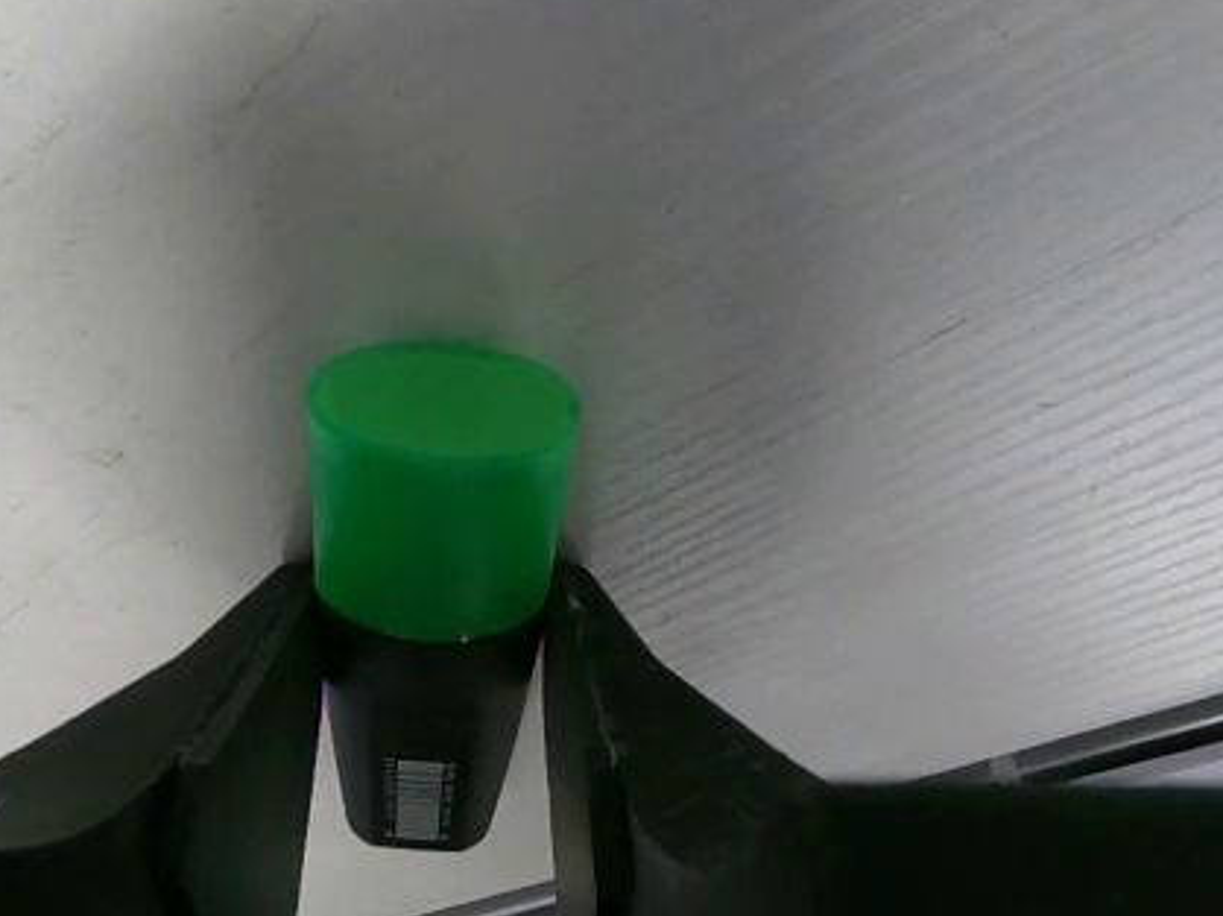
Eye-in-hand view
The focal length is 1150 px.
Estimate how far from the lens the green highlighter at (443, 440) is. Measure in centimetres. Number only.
10.9
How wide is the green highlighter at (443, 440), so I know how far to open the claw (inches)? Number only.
1.0
